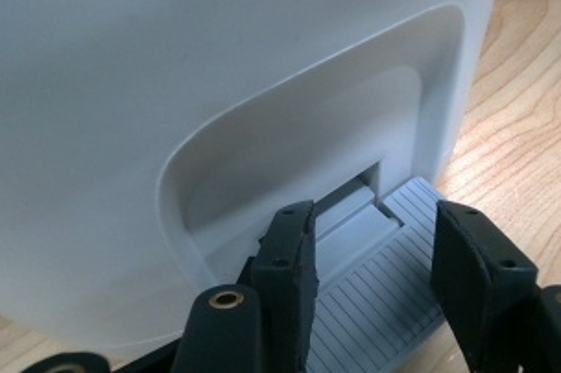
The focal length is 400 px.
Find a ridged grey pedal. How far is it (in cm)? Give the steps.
Location: (373, 314)
Opposite edges: (346, 272), (429, 333)
Apparent span = √((429 - 346)² + (333 - 272)²) = 103 px
Actual span ≈ 2.5 cm
Distance = focal length × actual span / apparent span = 400 × 2.5 / 103 = 9.7 cm
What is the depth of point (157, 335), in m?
0.08
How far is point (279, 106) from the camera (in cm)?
7.0
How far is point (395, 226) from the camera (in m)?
0.11
